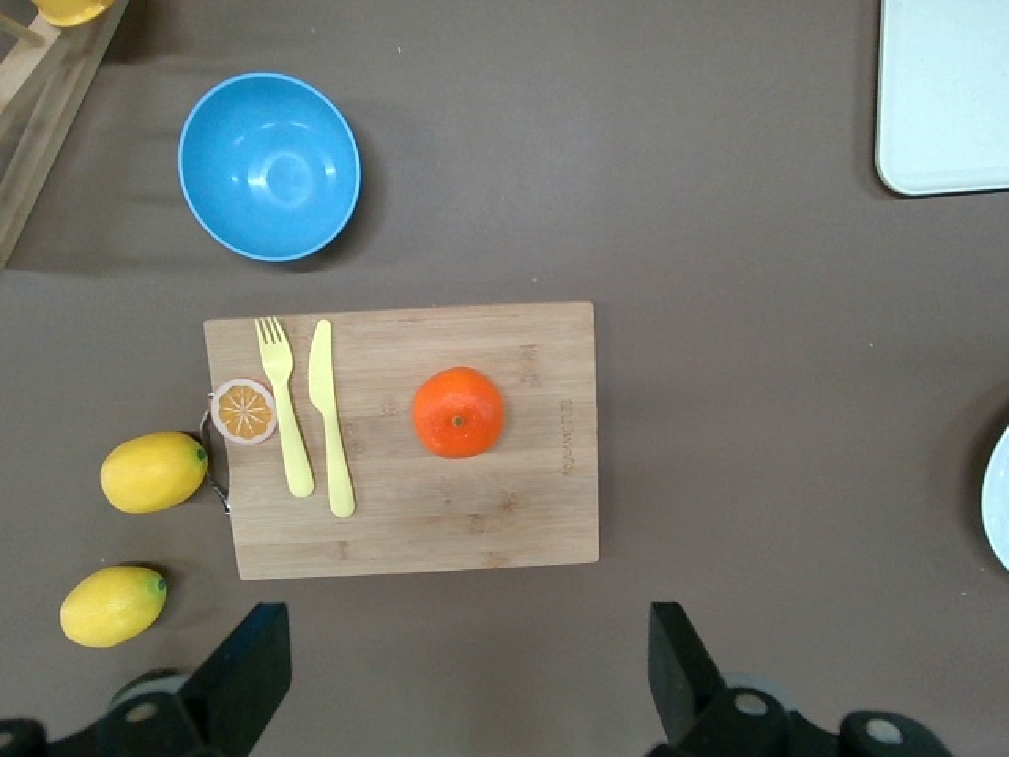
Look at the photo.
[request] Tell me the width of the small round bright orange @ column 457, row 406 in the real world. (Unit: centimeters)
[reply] approx. 7.3 centimeters
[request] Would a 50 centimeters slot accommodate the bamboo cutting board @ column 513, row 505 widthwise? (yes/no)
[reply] yes
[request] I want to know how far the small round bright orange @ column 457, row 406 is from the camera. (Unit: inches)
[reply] approx. 18.6 inches
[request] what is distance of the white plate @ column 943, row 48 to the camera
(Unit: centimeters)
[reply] approx. 50.0 centimeters
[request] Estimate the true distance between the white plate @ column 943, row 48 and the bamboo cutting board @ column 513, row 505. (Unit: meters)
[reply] approx. 0.526 meters
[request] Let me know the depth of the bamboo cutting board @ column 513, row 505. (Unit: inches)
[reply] approx. 21.6 inches
